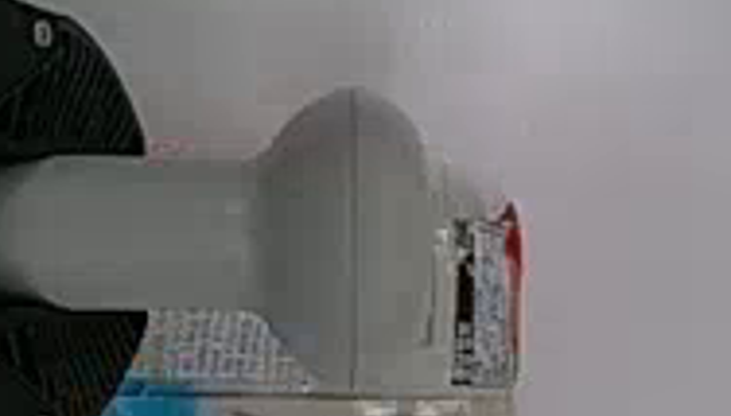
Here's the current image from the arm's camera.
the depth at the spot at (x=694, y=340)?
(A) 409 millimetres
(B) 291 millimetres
(A) 409 millimetres
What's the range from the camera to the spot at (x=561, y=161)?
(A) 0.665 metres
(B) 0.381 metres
(B) 0.381 metres
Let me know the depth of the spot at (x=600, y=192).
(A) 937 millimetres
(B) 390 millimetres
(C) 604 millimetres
(B) 390 millimetres
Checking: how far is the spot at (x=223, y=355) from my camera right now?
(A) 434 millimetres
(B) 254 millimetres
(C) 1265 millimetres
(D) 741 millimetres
(B) 254 millimetres
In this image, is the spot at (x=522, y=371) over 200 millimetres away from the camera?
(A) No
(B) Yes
(B) Yes
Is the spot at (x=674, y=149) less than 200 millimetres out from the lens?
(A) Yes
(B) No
(B) No
